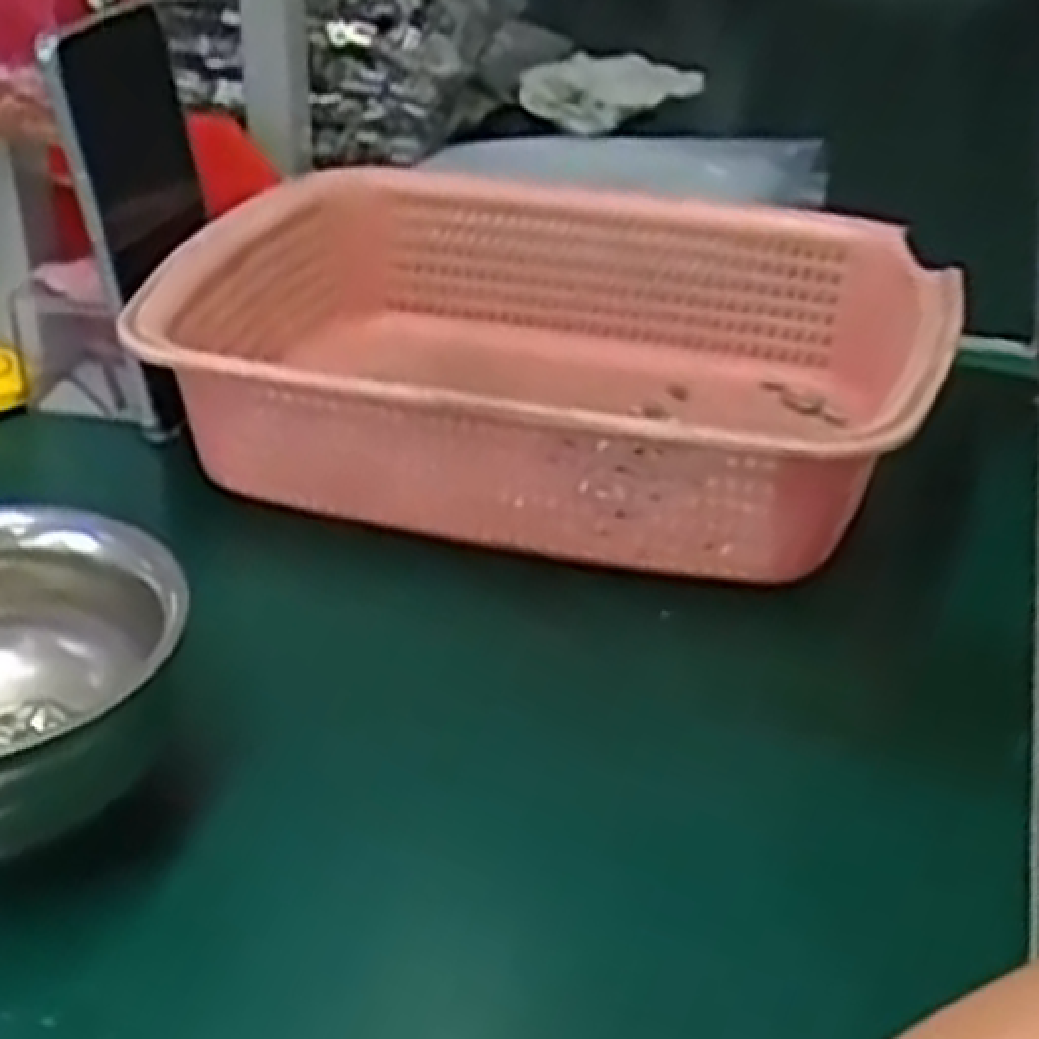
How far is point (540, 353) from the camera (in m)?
0.576
